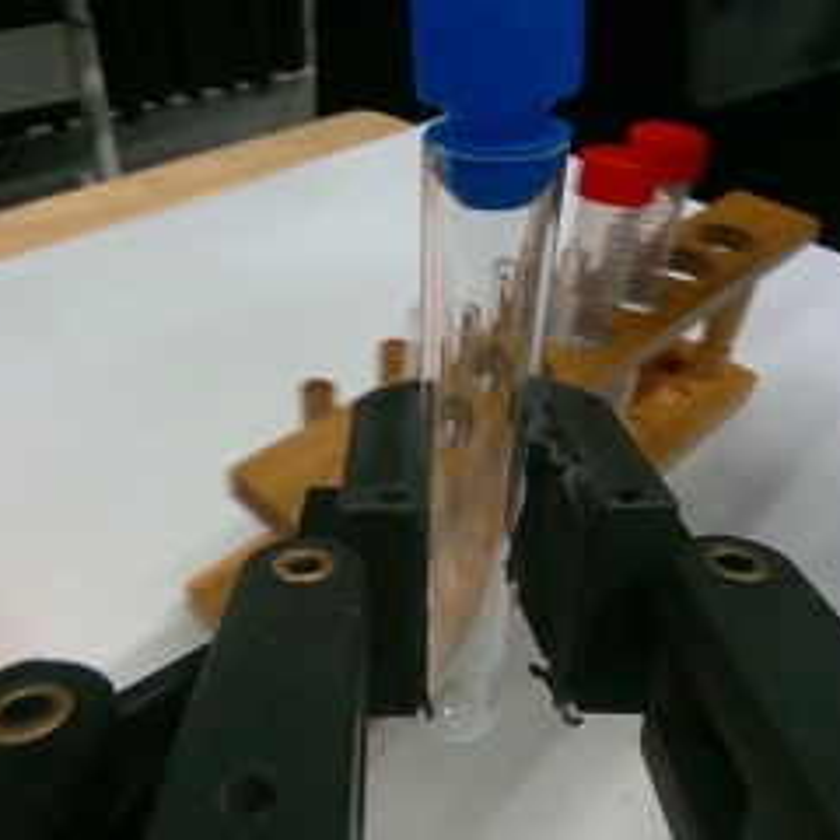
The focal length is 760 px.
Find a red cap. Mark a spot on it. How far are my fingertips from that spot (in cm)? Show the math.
Where the fingertips would meet: pixel (467, 471), depth: about 11.4 cm
Red cap: pixel (617, 180), depth: about 18.8 cm
Ahead = object depth - fingertip depth = 18.8 - 11.4 = 7.4 cm
Right of the fingertips: about 4.4 cm
Down from the fingertips: about -6.7 cm
Distance = sqrt(ahead^2 + right^2 + down^2) = sqrt(7.4^2 + 4.4^2 + (-6.7)^2) = 10.9 cm
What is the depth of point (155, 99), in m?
2.237
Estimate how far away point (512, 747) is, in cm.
20.9
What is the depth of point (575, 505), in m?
0.079
